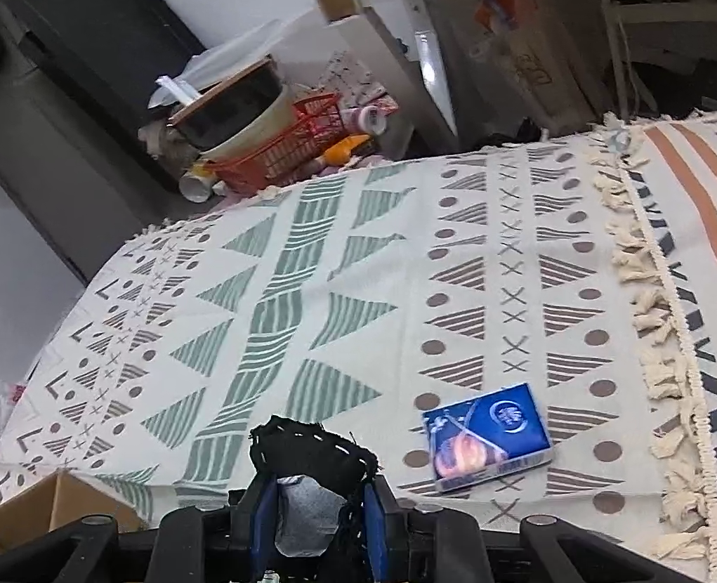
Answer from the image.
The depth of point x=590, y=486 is twenty-seven centimetres.
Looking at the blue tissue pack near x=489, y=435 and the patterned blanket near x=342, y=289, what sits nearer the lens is the blue tissue pack.
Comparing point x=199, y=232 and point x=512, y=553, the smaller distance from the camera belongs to point x=512, y=553.
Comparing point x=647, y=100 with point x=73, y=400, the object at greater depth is point x=647, y=100.
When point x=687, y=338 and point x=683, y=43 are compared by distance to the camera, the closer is point x=687, y=338.
